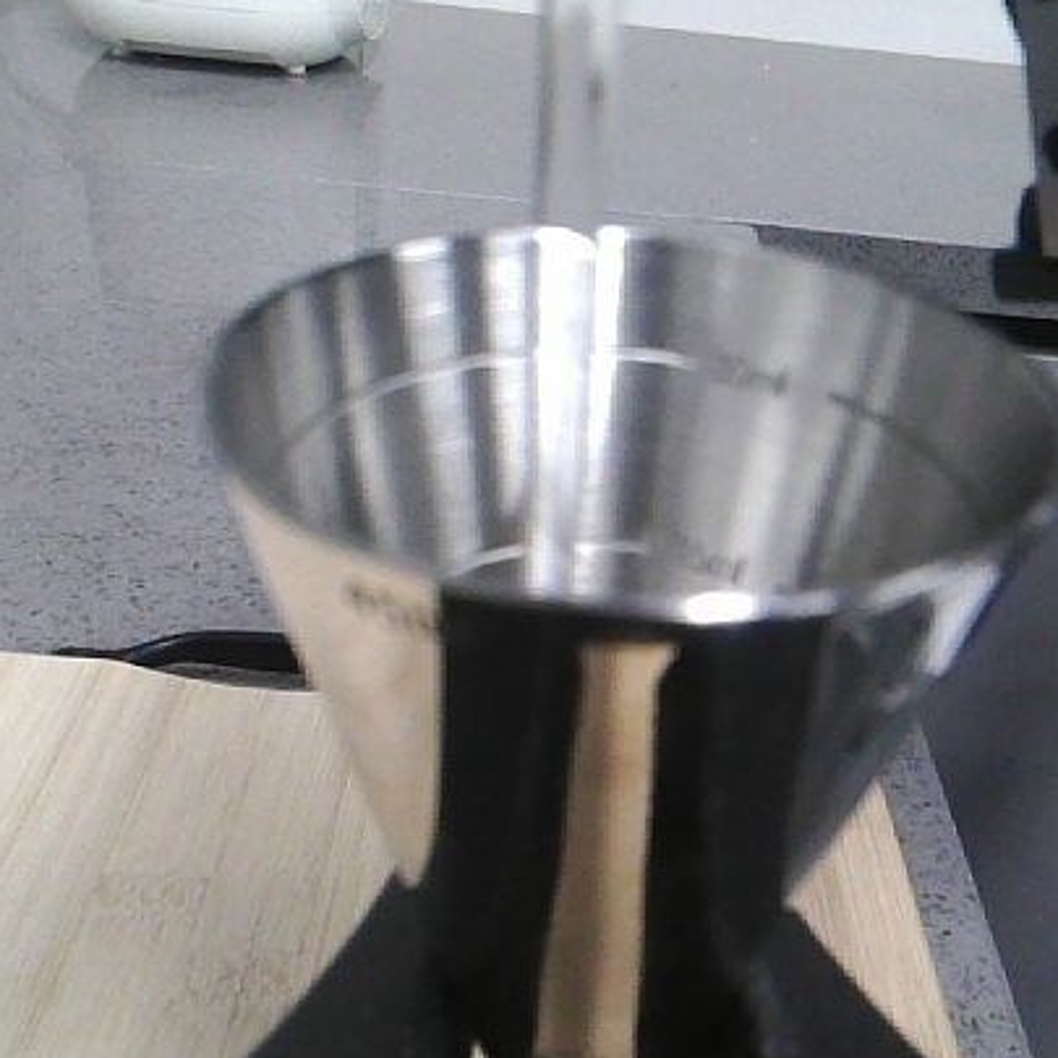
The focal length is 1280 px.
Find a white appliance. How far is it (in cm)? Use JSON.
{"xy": [296, 24], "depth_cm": 87.5}
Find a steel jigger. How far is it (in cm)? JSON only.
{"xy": [630, 521], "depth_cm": 10.2}
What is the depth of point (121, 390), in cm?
46.6
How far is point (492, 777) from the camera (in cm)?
6.1
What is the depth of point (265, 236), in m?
0.624
